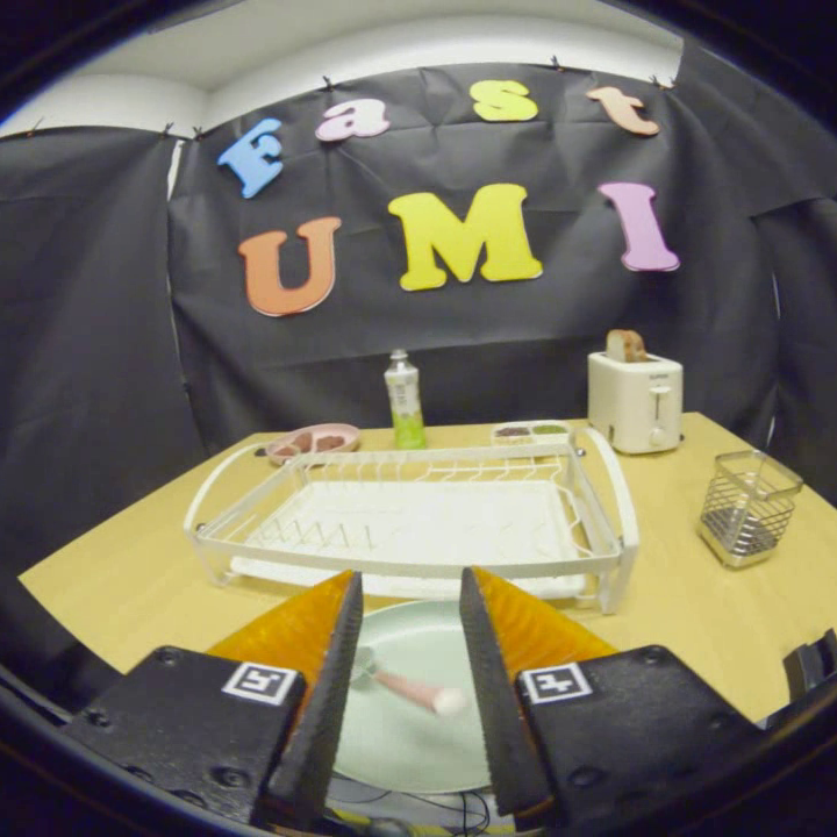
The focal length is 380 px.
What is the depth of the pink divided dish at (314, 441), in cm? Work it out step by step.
True size ≈ 21.1 cm
Opposite edges: (264, 450), (359, 433)
Size in pixels = sqrt((359 - 264)^2 + (450 - 433)^2) = 97 px
Depth = focal length * true size / size in pixels = 380 * 21.1 / 97 = 82.7 cm
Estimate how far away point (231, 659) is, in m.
0.067
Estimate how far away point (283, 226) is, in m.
0.848
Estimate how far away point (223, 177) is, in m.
0.802
